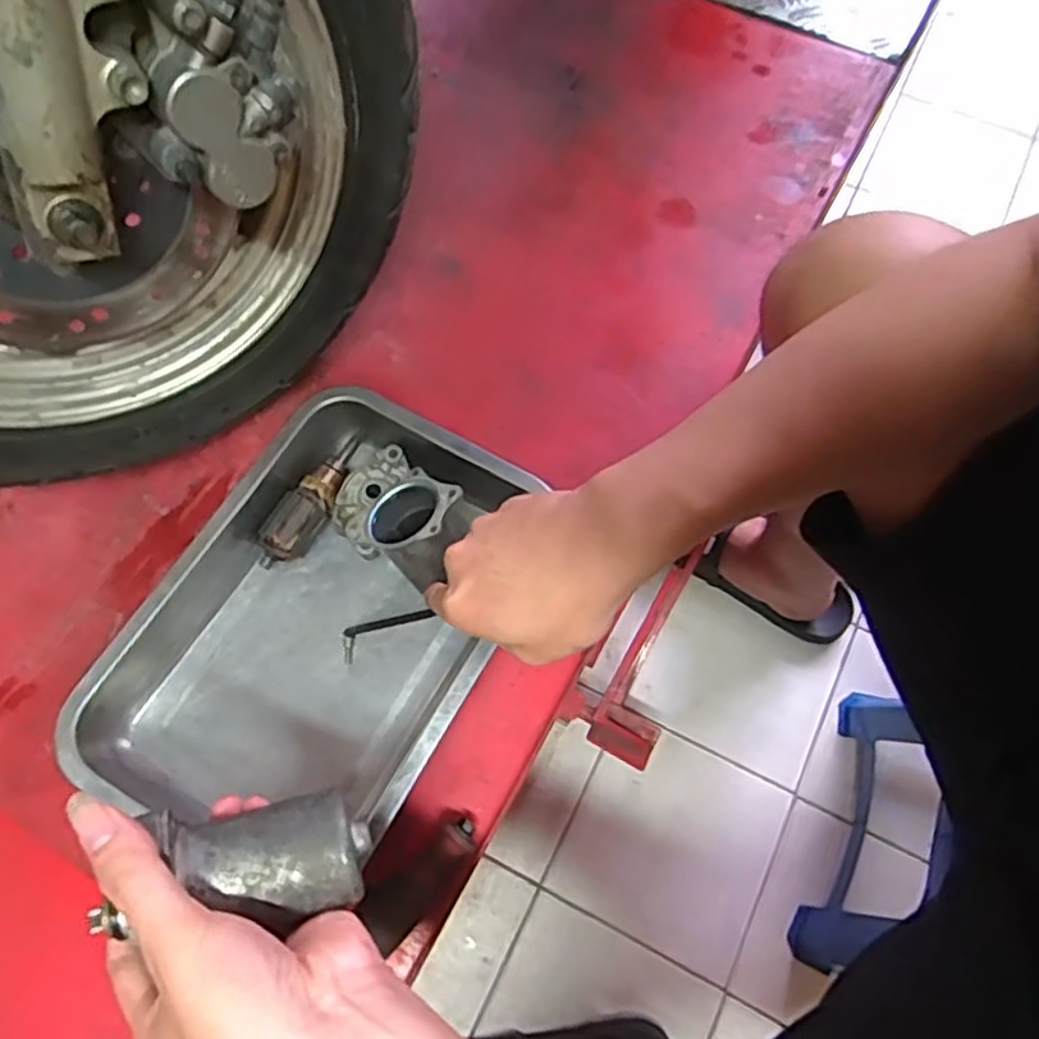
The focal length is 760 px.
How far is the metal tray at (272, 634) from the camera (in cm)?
50.8
